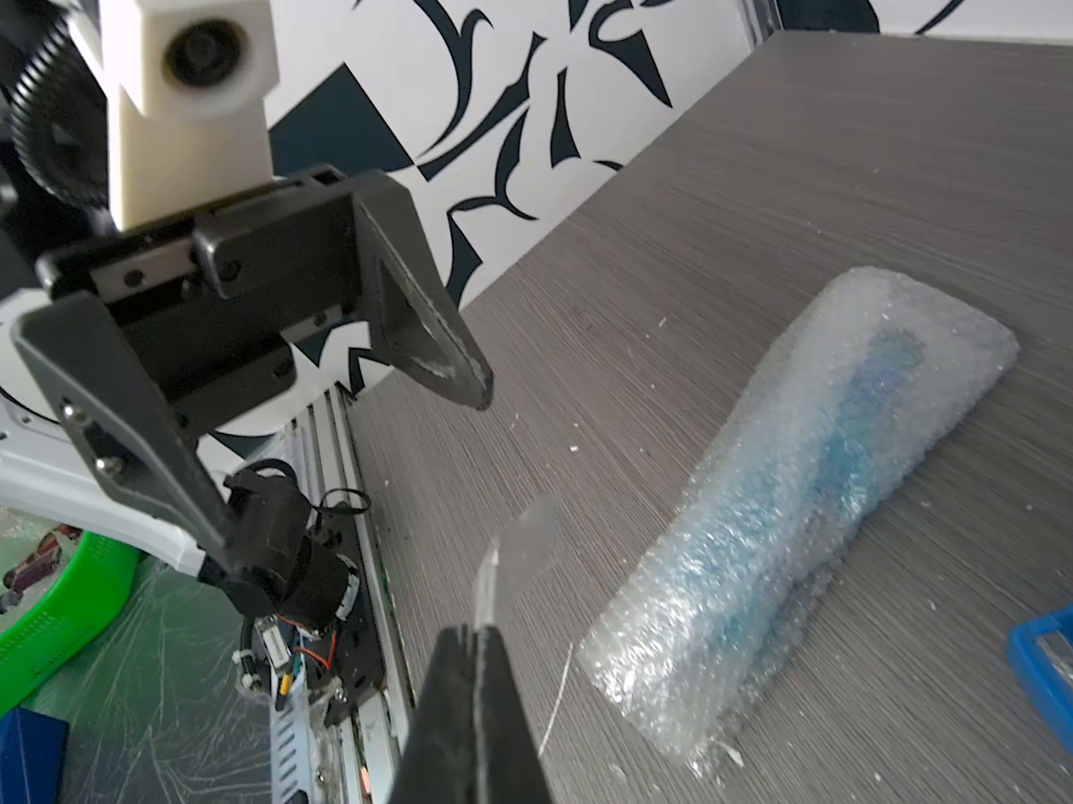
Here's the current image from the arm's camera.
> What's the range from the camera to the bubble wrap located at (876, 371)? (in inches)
It's roughly 13 in from the lens.
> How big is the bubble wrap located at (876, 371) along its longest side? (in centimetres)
I'd guess 29 cm.
